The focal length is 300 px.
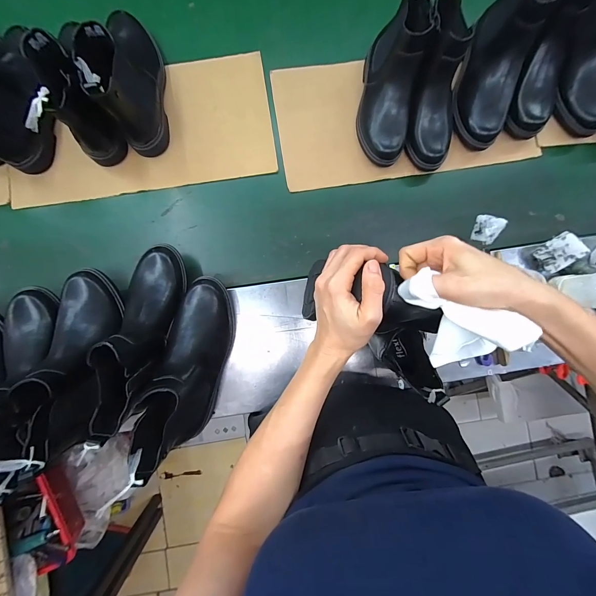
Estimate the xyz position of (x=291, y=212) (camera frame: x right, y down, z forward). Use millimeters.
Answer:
(-15, -172, 589)

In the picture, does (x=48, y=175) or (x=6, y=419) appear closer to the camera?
(x=6, y=419)

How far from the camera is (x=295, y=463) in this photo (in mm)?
316

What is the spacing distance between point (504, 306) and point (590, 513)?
4.388 ft

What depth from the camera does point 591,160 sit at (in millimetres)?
639

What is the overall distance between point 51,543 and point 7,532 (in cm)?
10.8

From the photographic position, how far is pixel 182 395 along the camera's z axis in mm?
405

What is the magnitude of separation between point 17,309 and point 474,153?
885 mm

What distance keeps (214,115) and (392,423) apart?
0.63m

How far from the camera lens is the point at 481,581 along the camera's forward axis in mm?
170

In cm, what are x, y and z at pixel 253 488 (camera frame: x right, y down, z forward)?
(-4.5, 18.7, 29.9)

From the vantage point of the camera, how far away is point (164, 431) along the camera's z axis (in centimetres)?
39.3

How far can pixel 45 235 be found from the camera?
60.0cm

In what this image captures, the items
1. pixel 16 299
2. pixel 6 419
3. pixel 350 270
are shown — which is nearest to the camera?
pixel 350 270

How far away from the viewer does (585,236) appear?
608mm

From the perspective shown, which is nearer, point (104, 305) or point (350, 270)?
point (350, 270)

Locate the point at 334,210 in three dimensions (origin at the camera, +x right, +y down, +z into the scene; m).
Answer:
(0.071, -0.176, 0.590)

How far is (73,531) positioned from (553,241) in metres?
1.18

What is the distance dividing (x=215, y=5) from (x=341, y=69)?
305 mm

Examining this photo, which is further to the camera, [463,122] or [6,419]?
[463,122]

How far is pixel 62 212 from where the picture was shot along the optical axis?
59.6 centimetres

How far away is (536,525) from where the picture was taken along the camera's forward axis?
0.633 ft

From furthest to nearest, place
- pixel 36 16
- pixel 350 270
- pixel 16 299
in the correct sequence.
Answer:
pixel 36 16 → pixel 16 299 → pixel 350 270
